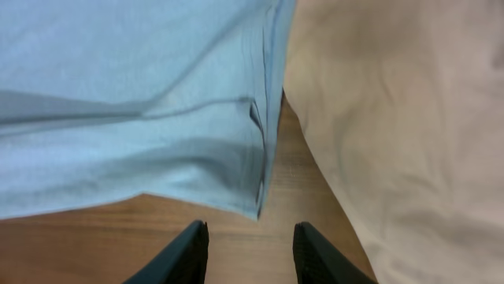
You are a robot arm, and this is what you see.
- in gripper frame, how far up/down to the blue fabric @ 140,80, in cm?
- up 3 centimetres
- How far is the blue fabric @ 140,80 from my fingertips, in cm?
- about 18 centimetres
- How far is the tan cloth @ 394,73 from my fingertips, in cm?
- about 16 centimetres
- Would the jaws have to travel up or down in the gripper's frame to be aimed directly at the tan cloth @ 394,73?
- up
